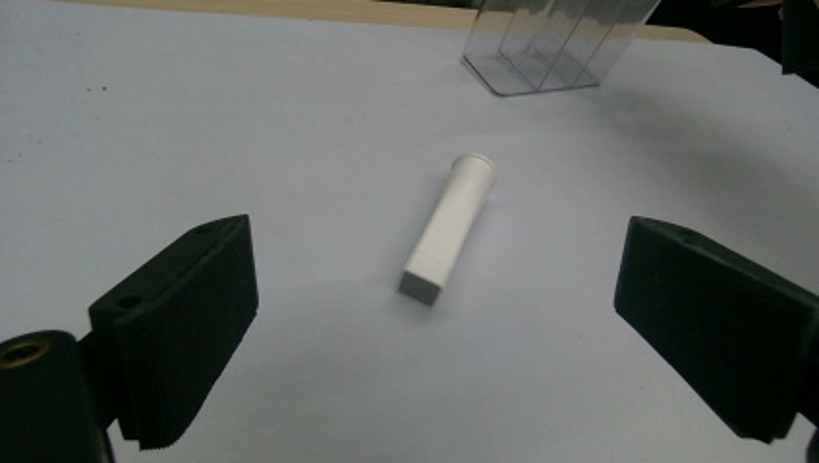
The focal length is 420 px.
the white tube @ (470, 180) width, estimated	0.02 m.
